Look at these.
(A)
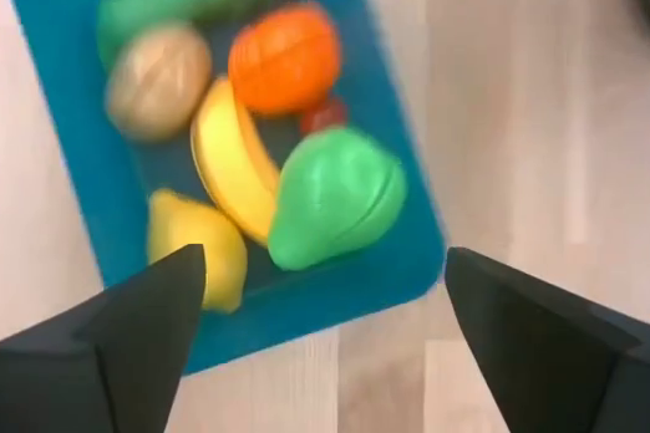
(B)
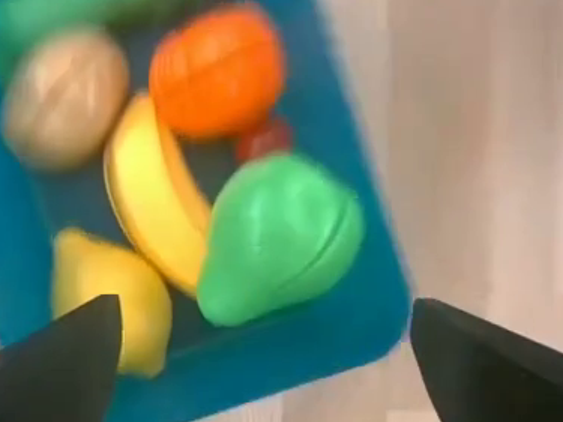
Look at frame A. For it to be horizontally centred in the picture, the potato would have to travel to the right.
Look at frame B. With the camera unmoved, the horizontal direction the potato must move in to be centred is right.
